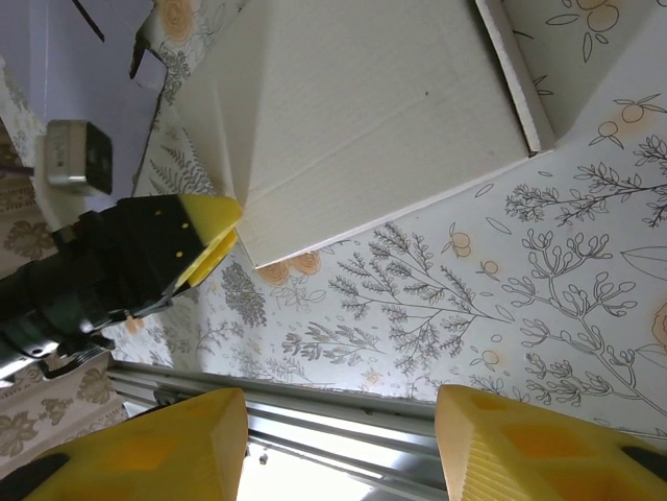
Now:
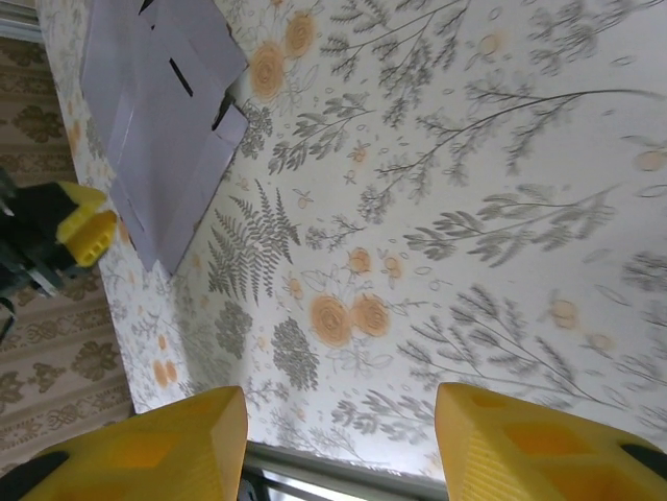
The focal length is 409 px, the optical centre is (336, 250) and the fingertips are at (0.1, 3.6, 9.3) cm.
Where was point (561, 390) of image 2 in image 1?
[462, 311]
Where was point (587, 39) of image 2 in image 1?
out of view
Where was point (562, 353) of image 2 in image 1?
[462, 279]
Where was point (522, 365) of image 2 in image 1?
[431, 292]
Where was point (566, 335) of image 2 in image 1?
[464, 263]
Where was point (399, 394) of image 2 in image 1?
[335, 323]
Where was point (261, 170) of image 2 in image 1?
[186, 119]
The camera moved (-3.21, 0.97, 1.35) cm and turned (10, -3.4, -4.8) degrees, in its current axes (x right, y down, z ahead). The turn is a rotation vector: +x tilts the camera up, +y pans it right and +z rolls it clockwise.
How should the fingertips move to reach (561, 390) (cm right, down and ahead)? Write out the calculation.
In image 1: (462, 311)
Lens distortion: small
Without the rotation = (462, 311) rotated by (-10, 3.4, 4.8) degrees = (487, 401)
Shift in x = 487 - 561 = -74 px
Pixels from centre = 487 - 336 = 151 px
Depth = (focal length * move right - pixels from centre * move ahead) / shift = (409 * (-3.21) - 151 * 1.35) / (-74) = (-1312.89 - 203.85) / (-74) = -1516.74 / (-74) = 20.5 cm
Right of the camera ≈ 11.5 cm
Down from the camera ≈ 7.1 cm
Offset = (right, down, depth) - fingertips = (11.5, 7.1, 20.5) - (0.1, 3.6, 9.3) = (11.4, 3.5, 11.2) cm
Between the fingers? no
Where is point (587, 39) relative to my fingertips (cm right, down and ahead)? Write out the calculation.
In image 1: out of view, so can't triangulate
Estimated depth ≈ 17.0 cm
Right of the camera ≈ 10.6 cm
Down from the camera ≈ -8.9 cm
Offset = (right, down, depth) - fingertips = (10.6, -8.9, 17.0) - (0.1, 3.6, 9.3) = (10.5, -12.5, 7.7) cm
Between the fingers? no
